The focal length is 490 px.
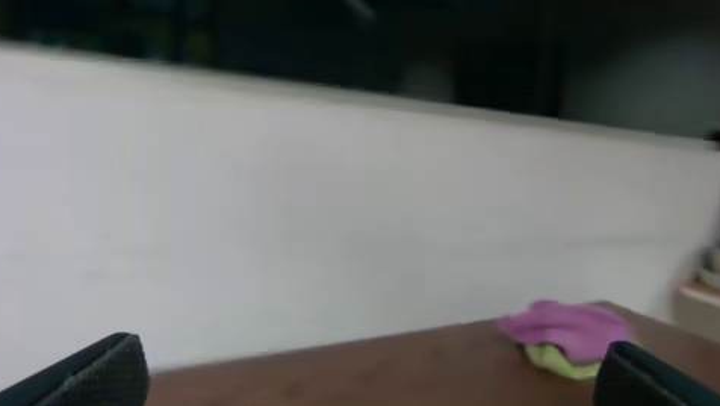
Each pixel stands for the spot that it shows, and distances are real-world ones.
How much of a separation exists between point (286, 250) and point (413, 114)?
0.982ft

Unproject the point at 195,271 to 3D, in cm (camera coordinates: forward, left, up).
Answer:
(65.2, 21.6, -9.0)

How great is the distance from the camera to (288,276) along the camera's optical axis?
72.1cm

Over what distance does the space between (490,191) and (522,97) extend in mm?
456

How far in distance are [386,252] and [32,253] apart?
483 mm

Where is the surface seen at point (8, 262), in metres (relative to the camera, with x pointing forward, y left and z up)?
(0.546, 0.388, -0.066)

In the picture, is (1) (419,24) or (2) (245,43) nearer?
(2) (245,43)

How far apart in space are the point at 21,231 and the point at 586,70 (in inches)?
51.43

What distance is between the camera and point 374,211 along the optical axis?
2.572 feet

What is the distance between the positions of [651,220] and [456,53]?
0.634 m

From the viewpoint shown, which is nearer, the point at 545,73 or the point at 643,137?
the point at 643,137

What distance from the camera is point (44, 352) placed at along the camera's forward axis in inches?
22.61

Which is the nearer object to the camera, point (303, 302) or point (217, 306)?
point (217, 306)

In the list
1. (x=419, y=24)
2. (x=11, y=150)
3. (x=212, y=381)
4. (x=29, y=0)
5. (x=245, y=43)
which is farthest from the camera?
(x=419, y=24)

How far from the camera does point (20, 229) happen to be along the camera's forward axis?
54.8cm

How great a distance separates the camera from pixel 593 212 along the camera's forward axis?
42.36 inches

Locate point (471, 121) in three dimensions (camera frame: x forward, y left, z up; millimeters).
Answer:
(862, -197, 143)

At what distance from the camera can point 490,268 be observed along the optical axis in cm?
93.6

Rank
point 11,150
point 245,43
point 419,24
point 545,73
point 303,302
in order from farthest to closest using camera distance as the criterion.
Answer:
point 545,73
point 419,24
point 245,43
point 303,302
point 11,150

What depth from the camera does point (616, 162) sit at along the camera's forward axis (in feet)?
3.587

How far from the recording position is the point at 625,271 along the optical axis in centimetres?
117.4

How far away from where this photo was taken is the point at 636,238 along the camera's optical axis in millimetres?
1176

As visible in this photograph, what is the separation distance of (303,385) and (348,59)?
2.350ft
